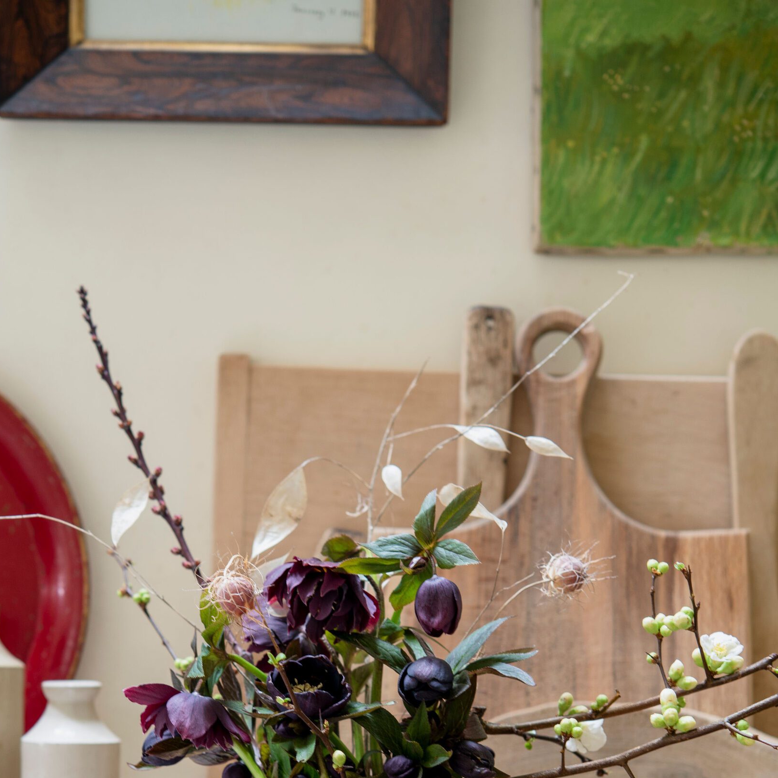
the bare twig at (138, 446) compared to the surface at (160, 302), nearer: the bare twig at (138, 446)
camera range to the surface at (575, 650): 1.3 m
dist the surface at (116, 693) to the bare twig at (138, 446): 0.3 m
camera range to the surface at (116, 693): 1.4 m
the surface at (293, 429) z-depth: 1.4 m
